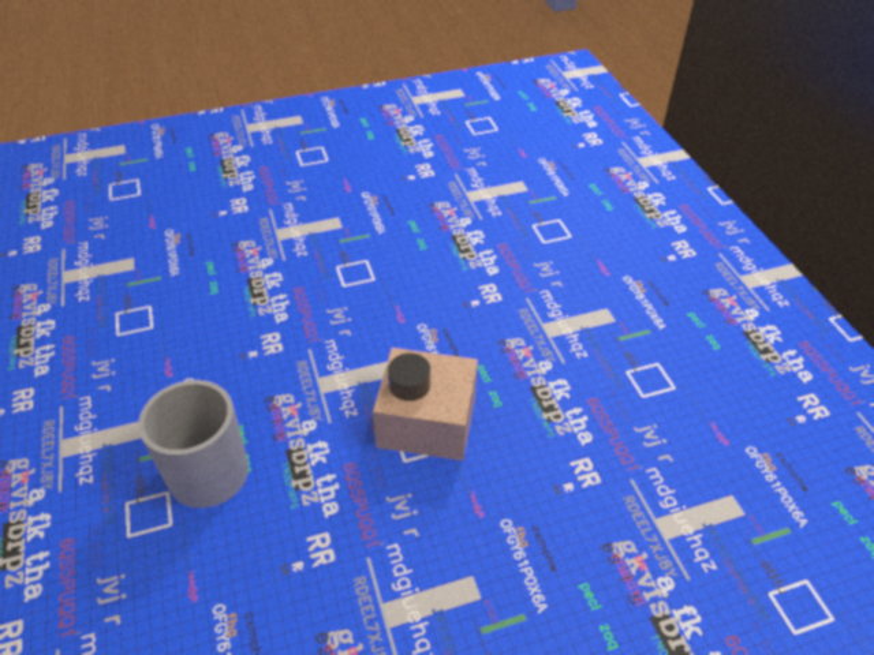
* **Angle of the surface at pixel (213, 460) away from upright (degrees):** 1
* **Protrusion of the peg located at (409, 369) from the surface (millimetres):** 17
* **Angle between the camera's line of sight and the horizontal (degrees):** 47
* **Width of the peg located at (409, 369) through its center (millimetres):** 30
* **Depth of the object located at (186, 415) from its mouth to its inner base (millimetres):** 62
